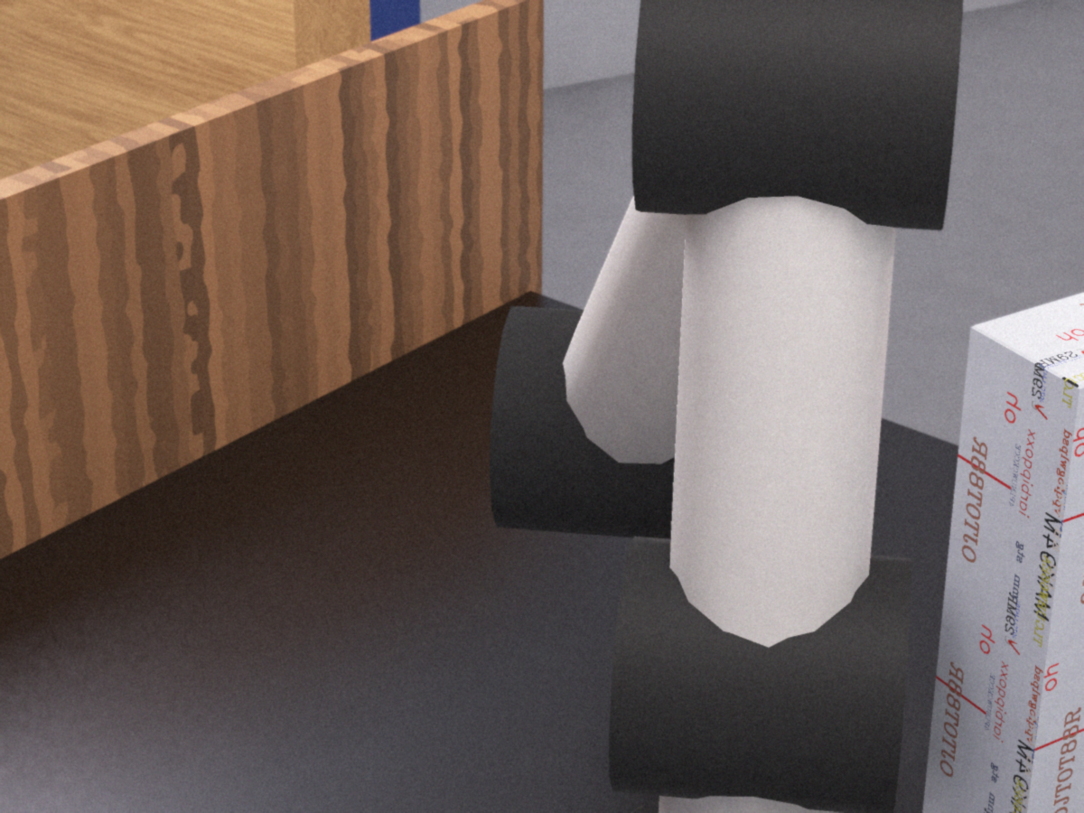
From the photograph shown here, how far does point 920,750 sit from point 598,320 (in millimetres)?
291

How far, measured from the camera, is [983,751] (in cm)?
93.4

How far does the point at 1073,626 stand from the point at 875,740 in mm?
85

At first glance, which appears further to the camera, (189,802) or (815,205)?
(189,802)

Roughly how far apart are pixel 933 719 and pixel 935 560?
345mm

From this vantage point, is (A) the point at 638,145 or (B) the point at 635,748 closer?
(A) the point at 638,145

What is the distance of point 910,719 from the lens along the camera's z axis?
1.17m

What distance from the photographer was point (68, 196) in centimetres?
125.0

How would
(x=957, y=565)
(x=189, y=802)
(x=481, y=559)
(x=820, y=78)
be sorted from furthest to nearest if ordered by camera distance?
(x=481, y=559), (x=189, y=802), (x=957, y=565), (x=820, y=78)

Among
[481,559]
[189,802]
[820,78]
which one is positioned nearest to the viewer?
[820,78]

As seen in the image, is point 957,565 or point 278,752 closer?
point 957,565

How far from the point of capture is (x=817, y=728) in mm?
912

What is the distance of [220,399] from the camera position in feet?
4.55

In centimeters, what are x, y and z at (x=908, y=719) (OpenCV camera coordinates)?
(17.6, 15.1, 116.7)

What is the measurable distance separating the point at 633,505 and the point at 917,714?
0.686 ft

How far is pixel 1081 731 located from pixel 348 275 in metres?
0.65

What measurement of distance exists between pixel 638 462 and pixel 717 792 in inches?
6.49

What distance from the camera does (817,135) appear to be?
2.727 feet

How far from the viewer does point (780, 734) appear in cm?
91.4

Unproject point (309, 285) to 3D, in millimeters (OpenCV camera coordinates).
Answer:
(-136, -71, 1418)

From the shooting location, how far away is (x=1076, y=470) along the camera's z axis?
0.85 meters

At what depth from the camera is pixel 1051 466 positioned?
85.8 cm

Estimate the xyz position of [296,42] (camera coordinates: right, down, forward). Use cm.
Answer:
(-21.8, -32.4, 215.5)
